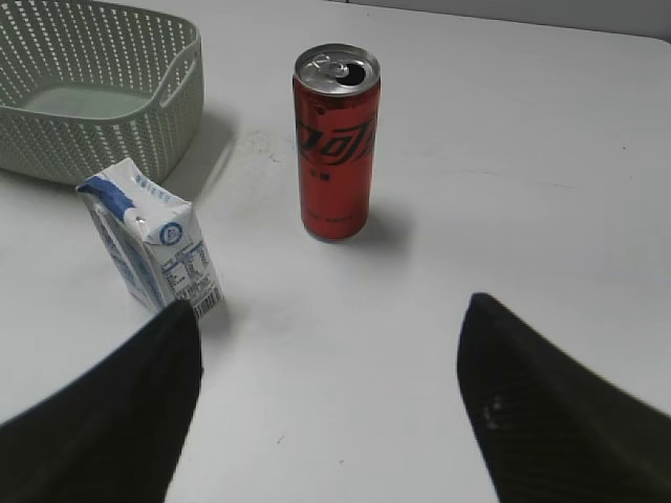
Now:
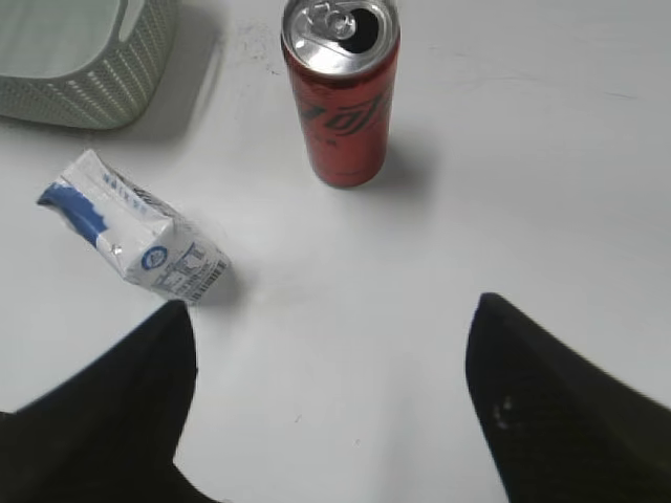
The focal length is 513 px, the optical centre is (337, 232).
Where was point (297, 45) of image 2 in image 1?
[305, 80]
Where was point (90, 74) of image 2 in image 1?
[132, 123]
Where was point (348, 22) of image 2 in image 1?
[343, 68]
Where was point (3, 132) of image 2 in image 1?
[33, 193]
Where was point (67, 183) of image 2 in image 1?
[105, 177]
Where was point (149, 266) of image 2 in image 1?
[165, 241]
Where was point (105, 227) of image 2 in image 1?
[132, 206]
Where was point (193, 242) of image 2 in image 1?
[202, 240]
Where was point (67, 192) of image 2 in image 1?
[103, 183]
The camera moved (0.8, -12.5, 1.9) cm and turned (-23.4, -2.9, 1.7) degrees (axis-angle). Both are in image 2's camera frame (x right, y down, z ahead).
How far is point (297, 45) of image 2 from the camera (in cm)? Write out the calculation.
Same point in image 1: (305, 80)
Lens distortion: small
Corrected for the turn = (305, 80) rotated by (23.4, 2.9, -1.7) degrees = (317, -195)
Disparity in y = -195 − 45 = -240 px
Pixels from centre = -195 − 232 = -427 px
Depth = (focal length × move down − pixels from centre × move ahead) ÷ disparity = (513 × (-12.5) − (-427) × 1.9) ÷ (-240) = (-6412.5 − (-811.3)) ÷ (-240) = -5601.2 ÷ (-240) = 23.3 cm
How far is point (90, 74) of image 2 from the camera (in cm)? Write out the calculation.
Same point in image 1: (132, 123)
Lens distortion: small
Corrected for the turn = (132, 123) rotated by (23.4, 2.9, -1.7) degrees = (118, -119)
Disparity in y = -119 − 74 = -193 px
Pixels from centre = -119 − 232 = -351 px
Depth = (focal length × move down − pixels from centre × move ahead) ÷ disparity = (513 × (-12.5) − (-351) × 1.9) ÷ (-193) = (-6412.5 − (-666.9)) ÷ (-193) = -5745.6 ÷ (-193) = 29.8 cm
